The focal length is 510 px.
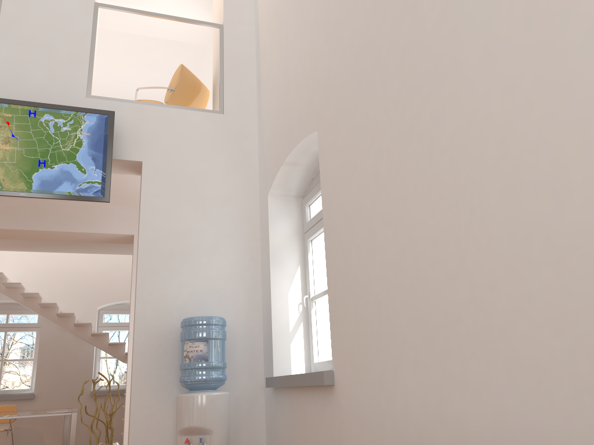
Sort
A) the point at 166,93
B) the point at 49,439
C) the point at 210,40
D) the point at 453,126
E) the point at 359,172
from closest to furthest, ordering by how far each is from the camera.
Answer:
the point at 453,126, the point at 359,172, the point at 166,93, the point at 210,40, the point at 49,439

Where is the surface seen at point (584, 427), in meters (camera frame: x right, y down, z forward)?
(0.80, 0.57, 1.43)

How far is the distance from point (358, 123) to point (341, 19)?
2.64ft

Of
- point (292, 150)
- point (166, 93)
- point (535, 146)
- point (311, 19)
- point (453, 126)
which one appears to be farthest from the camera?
point (166, 93)

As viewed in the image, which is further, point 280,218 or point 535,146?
point 280,218

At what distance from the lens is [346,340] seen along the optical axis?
2952mm

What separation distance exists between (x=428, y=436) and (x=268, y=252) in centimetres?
272

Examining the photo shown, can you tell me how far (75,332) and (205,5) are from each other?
618cm

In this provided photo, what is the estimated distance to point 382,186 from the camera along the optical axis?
264cm

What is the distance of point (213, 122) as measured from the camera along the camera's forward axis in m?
5.18

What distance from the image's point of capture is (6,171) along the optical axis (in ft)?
14.1

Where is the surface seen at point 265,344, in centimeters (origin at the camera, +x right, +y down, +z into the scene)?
(-28, 109, 459)

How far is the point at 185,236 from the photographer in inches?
186

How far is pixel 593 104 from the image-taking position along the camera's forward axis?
146 centimetres

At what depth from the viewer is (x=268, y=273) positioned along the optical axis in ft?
15.1

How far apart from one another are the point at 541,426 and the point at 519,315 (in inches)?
13.3

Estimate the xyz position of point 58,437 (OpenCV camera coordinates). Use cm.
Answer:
(-436, 394, 939)

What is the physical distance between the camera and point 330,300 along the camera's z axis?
127 inches

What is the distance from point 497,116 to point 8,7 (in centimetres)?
486

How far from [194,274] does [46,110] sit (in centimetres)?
189

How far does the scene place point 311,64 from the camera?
150 inches

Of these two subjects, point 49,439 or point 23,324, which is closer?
point 49,439

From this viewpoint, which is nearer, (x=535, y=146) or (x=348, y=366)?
(x=535, y=146)
